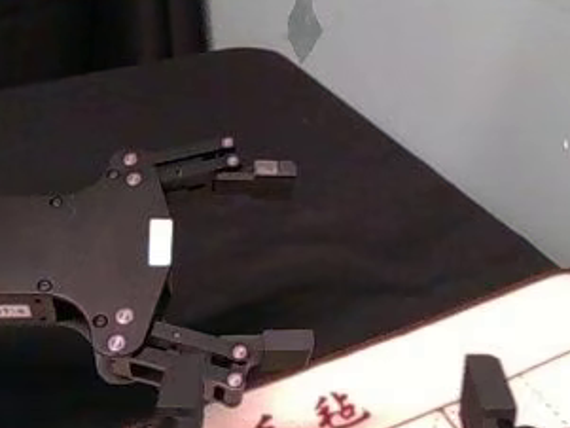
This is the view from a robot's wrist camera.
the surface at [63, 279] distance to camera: 11 inches.
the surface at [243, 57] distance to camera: 30 inches.
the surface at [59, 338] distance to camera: 17 inches.
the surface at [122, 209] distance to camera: 11 inches.
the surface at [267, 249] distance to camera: 19 inches.
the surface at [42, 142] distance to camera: 24 inches.
